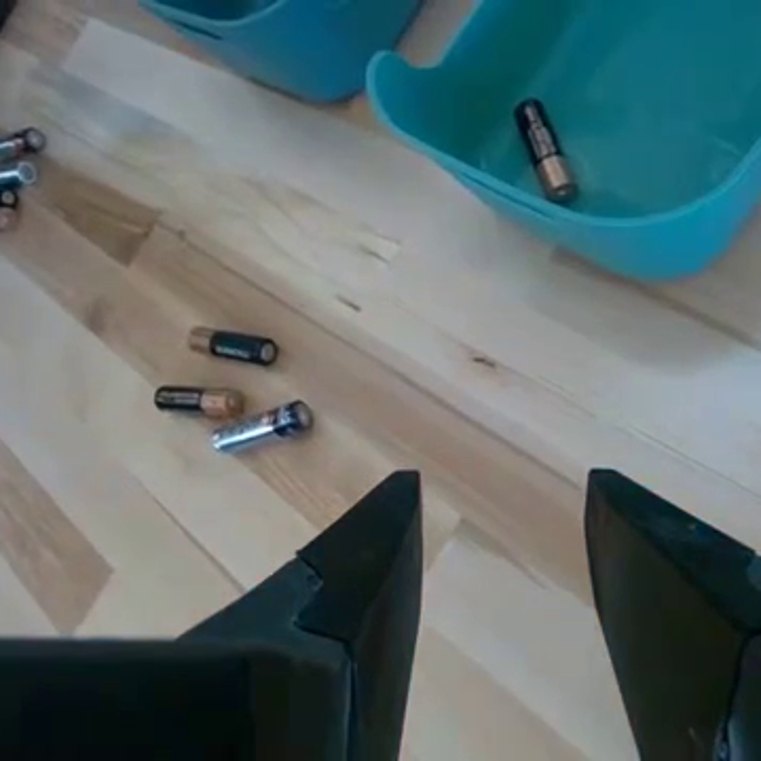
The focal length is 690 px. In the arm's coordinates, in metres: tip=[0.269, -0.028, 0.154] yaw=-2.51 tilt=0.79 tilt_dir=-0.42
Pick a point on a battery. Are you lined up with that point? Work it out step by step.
Battery: pixel (542, 146)
Spot straight below the gripper: (667, 561)
Error right in the picture ≈ -0.032 m
Error up in the picture ≈ 0.171 m
Picture right, in the arm's axes = (cos(yaw), sin(yaw)) = (cos(-2.51), sin(-2.51)) = (-0.807, -0.590)
Picture up, in the arm's axes = (-sin(yaw), cos(yaw)) = (0.590, -0.807)
Move = error right × picture right + error up × picture up = -0.032 × (-0.807, -0.590) + 0.171 × (0.590, -0.807) = (0.127, -0.119) m
New position = tip + move = (0.269, -0.028) + (0.127, -0.119) = (0.396, -0.147) m
Length of the move = √(0.127² + (-0.119)²) = 0.174 m
Lined up (within 0.02 m)? 0.174 ≥ 0.02, so no
